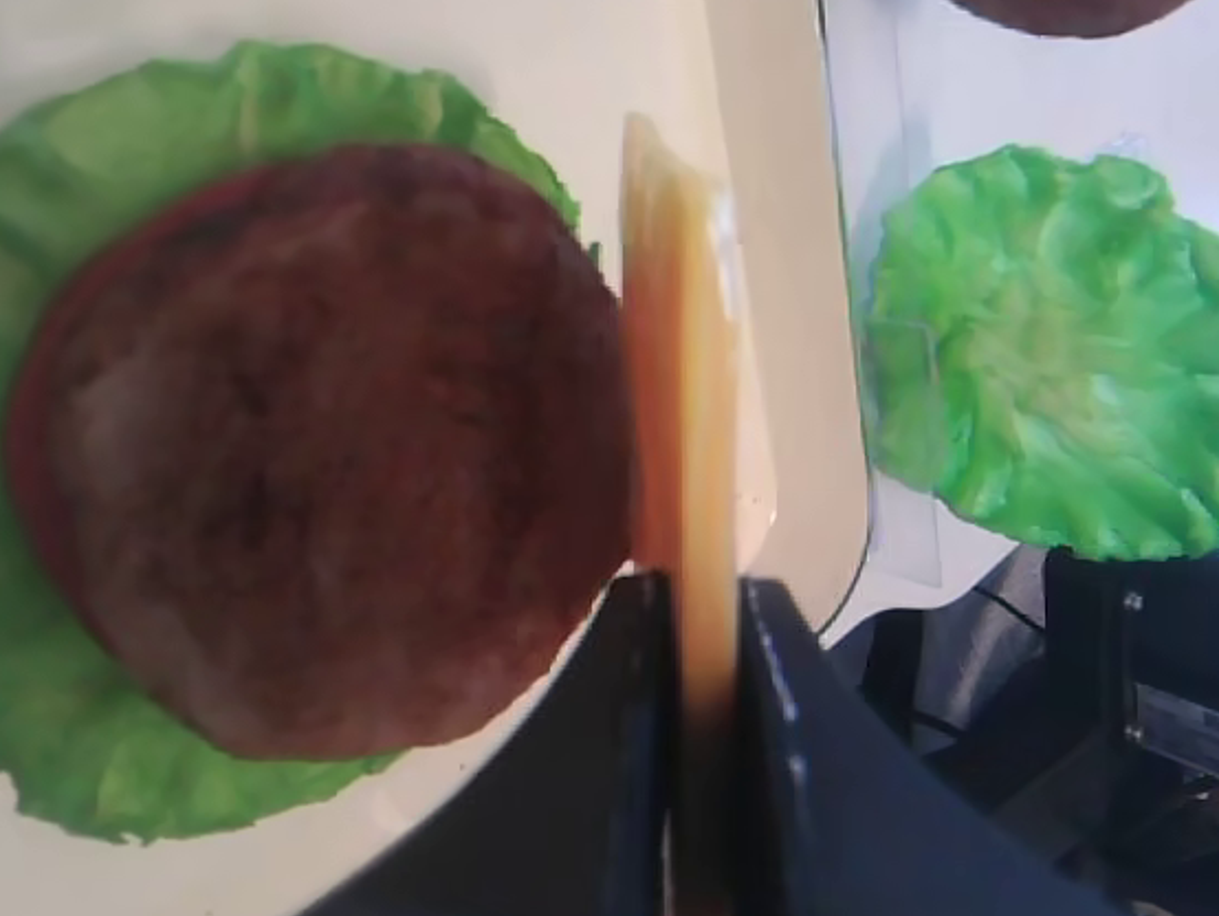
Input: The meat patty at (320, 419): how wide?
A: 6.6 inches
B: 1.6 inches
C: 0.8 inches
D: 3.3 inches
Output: D
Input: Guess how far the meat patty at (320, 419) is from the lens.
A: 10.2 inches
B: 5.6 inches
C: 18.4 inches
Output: B
